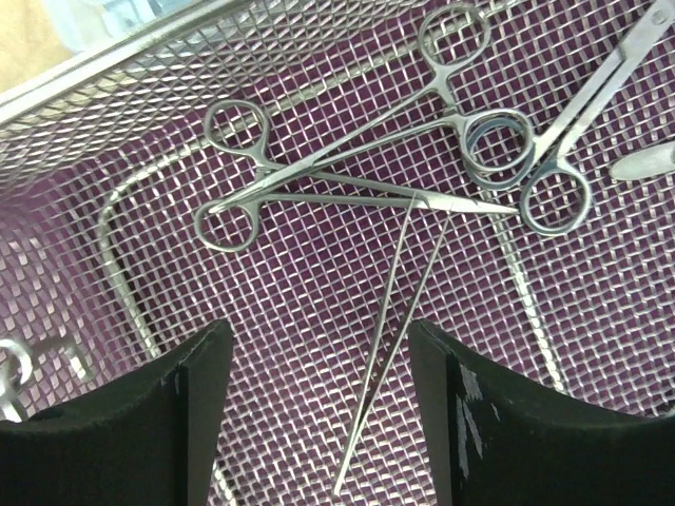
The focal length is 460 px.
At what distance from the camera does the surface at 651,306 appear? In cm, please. 19.3 centimeters
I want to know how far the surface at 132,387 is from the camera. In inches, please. 3.5 inches
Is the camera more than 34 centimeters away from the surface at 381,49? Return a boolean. false
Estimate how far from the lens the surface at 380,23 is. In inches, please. 6.9 inches
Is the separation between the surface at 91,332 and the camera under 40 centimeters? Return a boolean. true
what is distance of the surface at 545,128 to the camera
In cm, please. 18.3 centimeters
